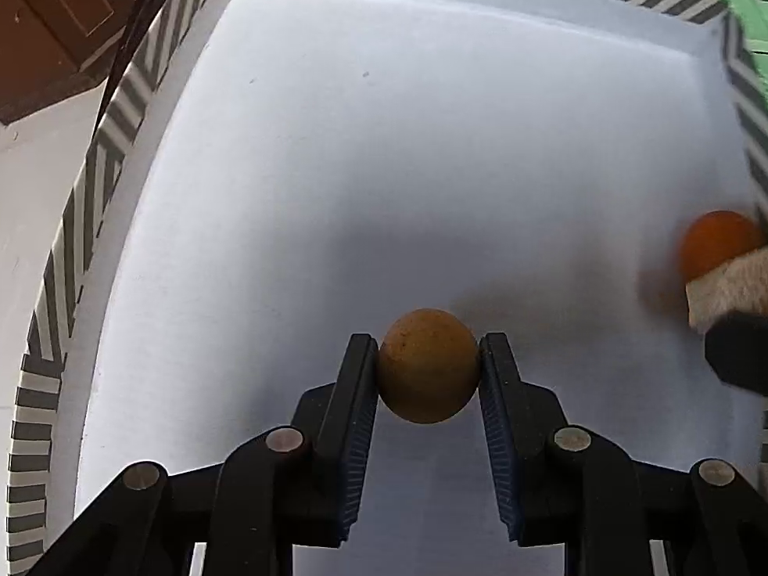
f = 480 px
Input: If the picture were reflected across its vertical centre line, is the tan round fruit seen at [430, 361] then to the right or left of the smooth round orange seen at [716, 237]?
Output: right
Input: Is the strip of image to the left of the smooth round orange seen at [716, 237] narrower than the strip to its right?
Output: no
